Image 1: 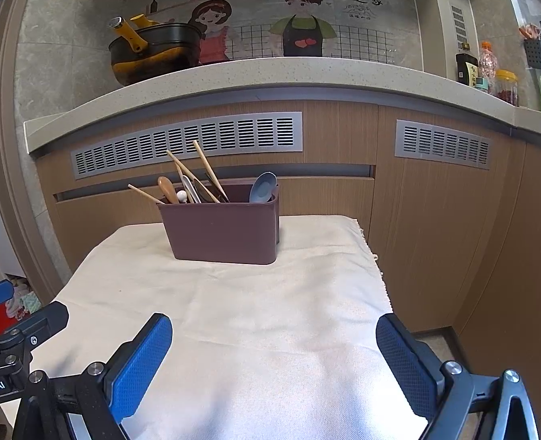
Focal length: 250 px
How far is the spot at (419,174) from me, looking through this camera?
around 46.8 centimetres

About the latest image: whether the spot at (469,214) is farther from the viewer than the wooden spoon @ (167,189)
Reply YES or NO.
YES

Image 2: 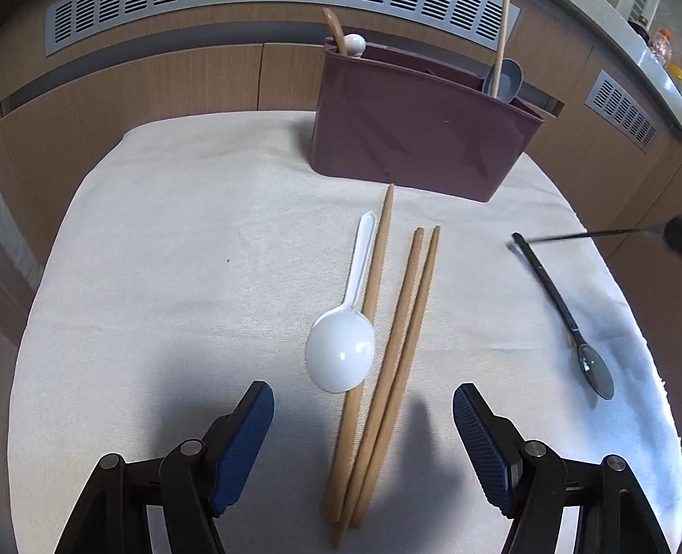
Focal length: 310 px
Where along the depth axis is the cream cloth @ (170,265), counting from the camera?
around 16.9 centimetres

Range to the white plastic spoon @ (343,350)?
around 14.4 centimetres

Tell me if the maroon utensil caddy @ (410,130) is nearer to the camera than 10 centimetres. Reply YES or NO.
NO

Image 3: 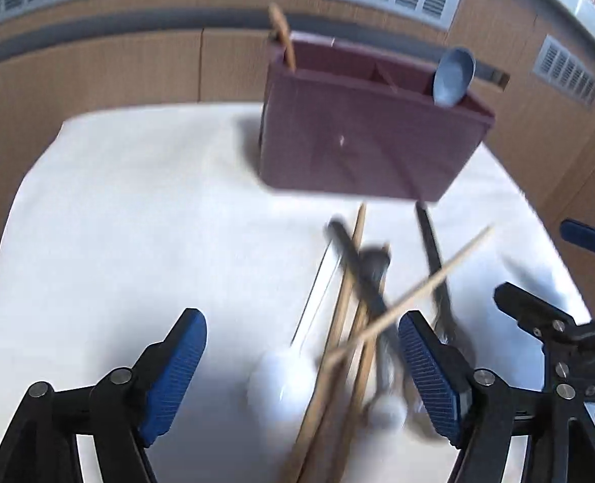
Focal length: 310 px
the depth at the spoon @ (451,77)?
around 23.6 centimetres

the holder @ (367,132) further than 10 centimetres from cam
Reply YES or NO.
YES

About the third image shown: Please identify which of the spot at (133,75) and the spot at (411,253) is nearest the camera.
the spot at (411,253)

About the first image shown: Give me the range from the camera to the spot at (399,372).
around 7.5 centimetres

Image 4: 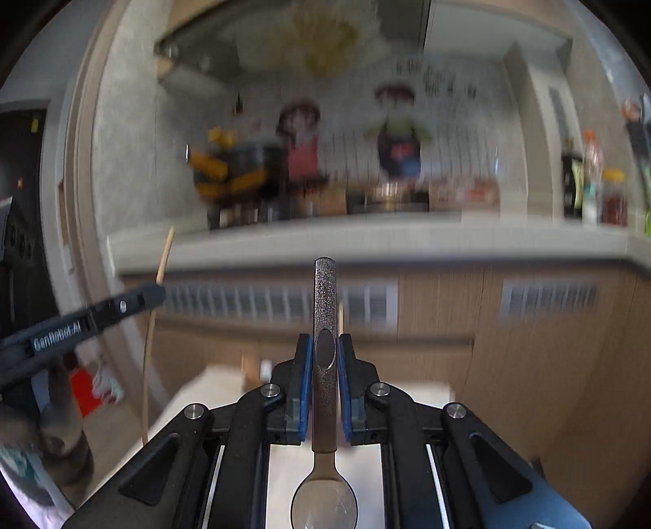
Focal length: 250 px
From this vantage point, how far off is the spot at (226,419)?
around 6.8 centimetres

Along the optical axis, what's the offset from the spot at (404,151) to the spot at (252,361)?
around -43.4 centimetres

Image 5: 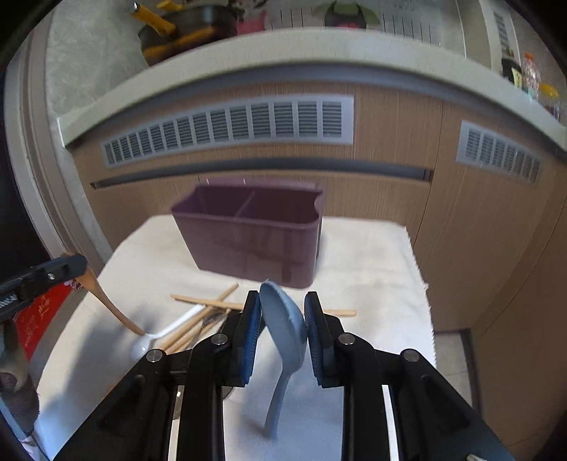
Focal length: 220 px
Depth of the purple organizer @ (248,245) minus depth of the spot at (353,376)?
around 19.1 centimetres

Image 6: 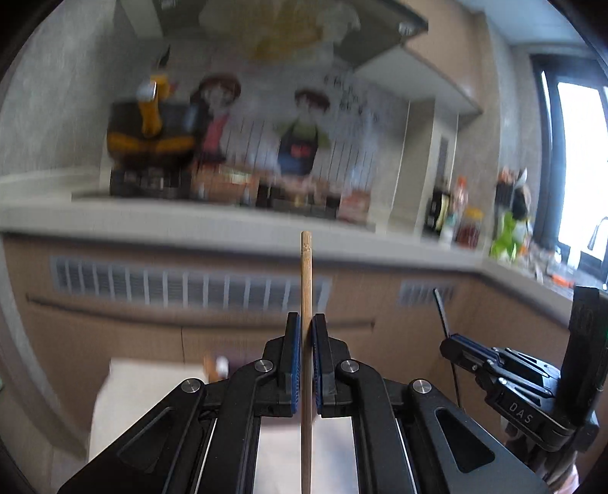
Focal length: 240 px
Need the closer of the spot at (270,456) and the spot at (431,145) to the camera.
the spot at (270,456)

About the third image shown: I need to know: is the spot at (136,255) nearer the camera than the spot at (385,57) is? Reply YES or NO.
YES

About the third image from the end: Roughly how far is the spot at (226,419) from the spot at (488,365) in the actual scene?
around 50.8 centimetres

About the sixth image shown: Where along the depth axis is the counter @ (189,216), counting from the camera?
around 32.1 centimetres

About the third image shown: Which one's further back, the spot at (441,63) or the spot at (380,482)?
the spot at (441,63)

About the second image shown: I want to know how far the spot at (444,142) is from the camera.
around 22.0 centimetres

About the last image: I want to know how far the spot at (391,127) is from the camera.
around 102.2 centimetres

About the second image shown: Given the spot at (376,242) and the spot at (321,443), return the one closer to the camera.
the spot at (321,443)

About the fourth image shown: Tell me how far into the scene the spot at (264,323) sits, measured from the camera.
around 49.8 centimetres

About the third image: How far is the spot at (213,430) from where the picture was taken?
around 13.6 centimetres

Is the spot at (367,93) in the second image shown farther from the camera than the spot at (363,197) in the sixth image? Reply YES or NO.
NO

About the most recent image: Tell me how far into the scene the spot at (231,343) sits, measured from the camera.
around 43.4 centimetres

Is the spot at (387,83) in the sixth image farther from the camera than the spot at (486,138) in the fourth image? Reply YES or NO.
YES

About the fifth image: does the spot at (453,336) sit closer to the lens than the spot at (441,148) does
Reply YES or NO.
NO

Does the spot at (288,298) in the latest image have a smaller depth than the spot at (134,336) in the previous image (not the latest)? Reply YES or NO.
NO

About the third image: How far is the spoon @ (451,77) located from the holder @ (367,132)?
around 12.3 centimetres

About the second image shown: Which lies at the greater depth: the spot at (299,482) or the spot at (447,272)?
the spot at (447,272)

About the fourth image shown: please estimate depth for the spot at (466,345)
around 40.6 centimetres

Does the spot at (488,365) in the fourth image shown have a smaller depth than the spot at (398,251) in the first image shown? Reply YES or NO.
YES

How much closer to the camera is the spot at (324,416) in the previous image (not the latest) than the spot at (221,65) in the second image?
12.5 centimetres

